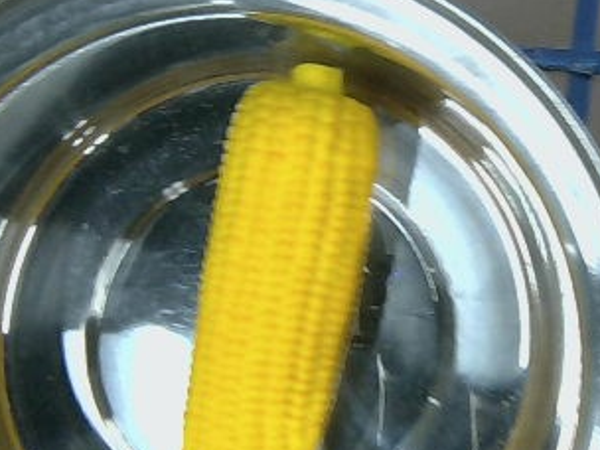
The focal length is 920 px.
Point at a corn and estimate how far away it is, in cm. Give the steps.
Location: (287, 245)
Endpoints: (198, 325), (343, 352)
Span in the image = √((343 - 198)² + (352 - 325)²) = 147 px
Real span ≈ 4.5 cm
Distance = focal length × real span / span in the image = 920 × 4.5 / 147 = 28.2 cm
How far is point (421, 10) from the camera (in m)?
0.254
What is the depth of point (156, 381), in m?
0.336
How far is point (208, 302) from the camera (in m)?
0.279
